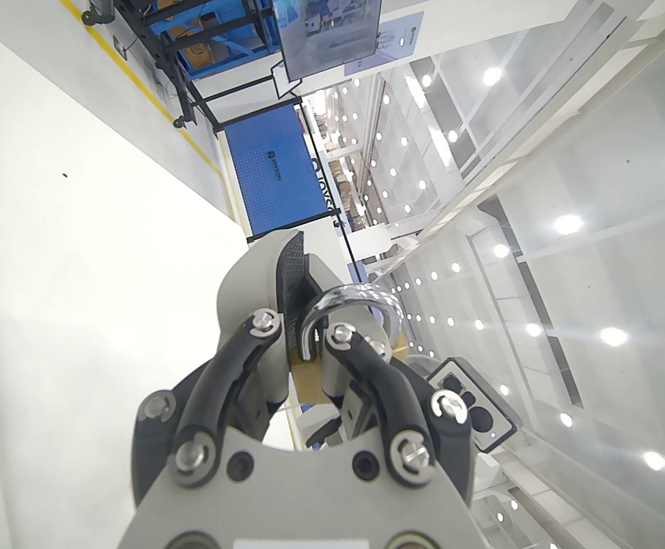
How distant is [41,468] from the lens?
0.507ft

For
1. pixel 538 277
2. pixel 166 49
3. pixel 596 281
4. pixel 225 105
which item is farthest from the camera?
pixel 538 277

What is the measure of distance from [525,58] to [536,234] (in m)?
2.813

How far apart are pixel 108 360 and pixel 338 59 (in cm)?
299.9

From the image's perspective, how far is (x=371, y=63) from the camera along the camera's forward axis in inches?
124.21

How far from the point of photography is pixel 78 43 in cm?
124.4

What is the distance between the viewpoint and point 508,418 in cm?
22.4

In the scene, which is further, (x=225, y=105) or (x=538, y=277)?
(x=538, y=277)

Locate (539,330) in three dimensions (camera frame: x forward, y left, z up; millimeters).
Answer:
(5790, -3884, -1062)

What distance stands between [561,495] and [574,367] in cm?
308.4

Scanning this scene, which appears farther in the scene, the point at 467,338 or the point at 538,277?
the point at 467,338

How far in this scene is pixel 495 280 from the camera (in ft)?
21.191

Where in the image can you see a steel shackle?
[354, 297]

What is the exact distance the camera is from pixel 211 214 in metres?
0.549

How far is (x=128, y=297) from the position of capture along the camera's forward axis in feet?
0.881

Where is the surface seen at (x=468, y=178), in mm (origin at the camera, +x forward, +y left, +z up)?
(5999, -2706, 1909)

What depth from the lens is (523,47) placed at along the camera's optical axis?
4.301 meters

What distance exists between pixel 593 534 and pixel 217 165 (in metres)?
8.975
